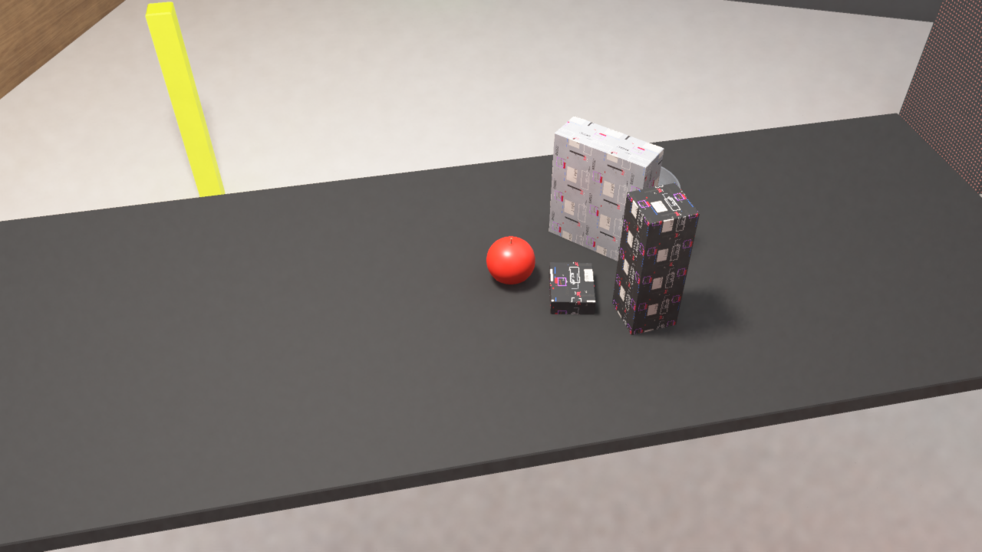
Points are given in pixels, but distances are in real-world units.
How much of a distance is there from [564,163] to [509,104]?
2054 millimetres

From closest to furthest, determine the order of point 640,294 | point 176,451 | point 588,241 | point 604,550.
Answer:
1. point 176,451
2. point 640,294
3. point 588,241
4. point 604,550

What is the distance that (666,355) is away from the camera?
1.195 m

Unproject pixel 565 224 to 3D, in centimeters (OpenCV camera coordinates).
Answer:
(12.0, -8.3, 135.7)

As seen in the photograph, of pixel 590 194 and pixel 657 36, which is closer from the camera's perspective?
pixel 590 194

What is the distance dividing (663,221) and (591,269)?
0.721 feet

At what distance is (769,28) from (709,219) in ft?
8.703

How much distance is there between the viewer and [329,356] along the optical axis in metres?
1.195

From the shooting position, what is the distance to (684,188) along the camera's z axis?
1.475 metres

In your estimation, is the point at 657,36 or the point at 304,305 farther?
the point at 657,36

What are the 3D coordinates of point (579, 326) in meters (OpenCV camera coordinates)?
(0.129, 0.074, 1.235)

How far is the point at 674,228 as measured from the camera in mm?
1098

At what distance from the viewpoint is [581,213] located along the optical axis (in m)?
1.323

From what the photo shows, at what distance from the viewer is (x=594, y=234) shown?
133.3 centimetres

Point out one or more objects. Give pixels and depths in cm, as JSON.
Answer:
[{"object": "box", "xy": [654, 257], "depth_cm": 112.4}]

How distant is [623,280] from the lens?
1207 millimetres

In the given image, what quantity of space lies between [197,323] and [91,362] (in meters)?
0.149

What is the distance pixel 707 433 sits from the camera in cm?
112.3
